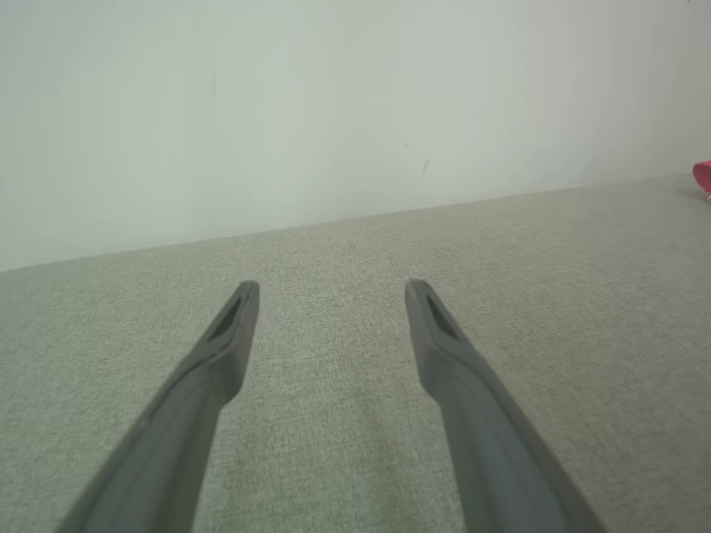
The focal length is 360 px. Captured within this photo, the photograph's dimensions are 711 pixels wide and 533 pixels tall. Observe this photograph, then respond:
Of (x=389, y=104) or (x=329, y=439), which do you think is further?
(x=389, y=104)

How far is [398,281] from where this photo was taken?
9.57 inches

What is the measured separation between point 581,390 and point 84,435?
8.96 inches

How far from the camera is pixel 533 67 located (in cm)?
49.7

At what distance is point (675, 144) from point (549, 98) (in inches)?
10.77

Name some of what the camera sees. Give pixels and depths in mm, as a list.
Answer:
- pale wall (297, 110): 443 mm

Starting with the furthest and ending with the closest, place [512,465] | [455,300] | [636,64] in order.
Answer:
1. [636,64]
2. [455,300]
3. [512,465]

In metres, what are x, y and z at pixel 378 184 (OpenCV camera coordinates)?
(0.030, -0.115, 0.515)

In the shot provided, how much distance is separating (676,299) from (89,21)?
557 millimetres

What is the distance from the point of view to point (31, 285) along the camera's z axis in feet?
0.880

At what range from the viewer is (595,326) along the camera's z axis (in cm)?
20.3

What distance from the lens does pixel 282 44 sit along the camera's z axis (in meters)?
0.408

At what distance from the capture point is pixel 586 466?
13.8 cm

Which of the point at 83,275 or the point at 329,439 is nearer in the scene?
the point at 329,439

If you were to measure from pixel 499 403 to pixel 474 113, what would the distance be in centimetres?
50.9

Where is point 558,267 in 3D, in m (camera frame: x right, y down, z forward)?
(0.137, 0.001, 0.254)

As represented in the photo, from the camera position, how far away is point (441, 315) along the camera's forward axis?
0.096m

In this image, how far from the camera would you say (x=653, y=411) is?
15.8cm
